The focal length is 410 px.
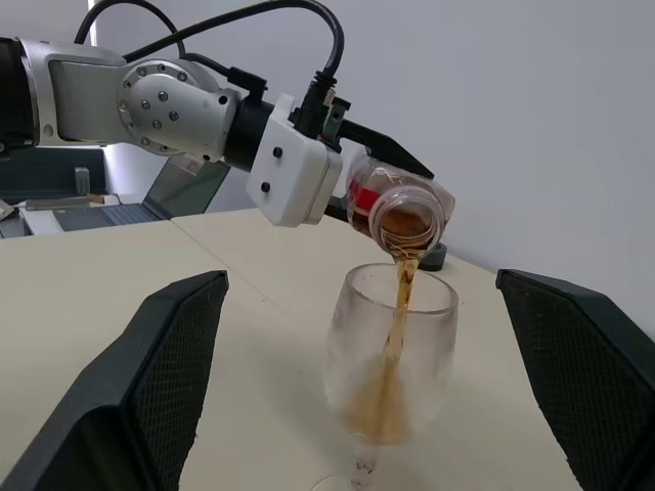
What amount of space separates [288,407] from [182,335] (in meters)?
0.259

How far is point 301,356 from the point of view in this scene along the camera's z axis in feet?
1.213

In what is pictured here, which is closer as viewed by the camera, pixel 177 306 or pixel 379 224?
pixel 177 306

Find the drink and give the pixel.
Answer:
(402, 307)

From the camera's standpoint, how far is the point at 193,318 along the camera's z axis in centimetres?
7.8

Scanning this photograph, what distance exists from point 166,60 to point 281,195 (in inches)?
4.01

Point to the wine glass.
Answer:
(389,369)

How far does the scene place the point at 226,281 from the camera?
10.1 centimetres

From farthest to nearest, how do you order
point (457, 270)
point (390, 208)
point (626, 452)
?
point (457, 270) > point (390, 208) > point (626, 452)

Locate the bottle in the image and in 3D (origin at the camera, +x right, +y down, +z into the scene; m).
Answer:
[394, 205], at (0.035, -0.020, 0.198)

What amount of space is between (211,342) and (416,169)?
0.194m

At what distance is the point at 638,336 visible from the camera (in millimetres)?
66

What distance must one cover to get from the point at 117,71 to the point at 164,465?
218mm

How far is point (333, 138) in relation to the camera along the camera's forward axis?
0.242 metres

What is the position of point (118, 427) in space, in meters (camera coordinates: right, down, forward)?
(-0.030, 0.026, 0.058)

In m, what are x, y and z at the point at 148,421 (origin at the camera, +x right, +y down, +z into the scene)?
(-0.027, 0.027, 0.062)

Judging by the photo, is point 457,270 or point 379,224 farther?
point 457,270

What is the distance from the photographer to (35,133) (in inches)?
8.56

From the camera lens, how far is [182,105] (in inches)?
8.63

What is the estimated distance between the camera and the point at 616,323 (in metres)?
0.068
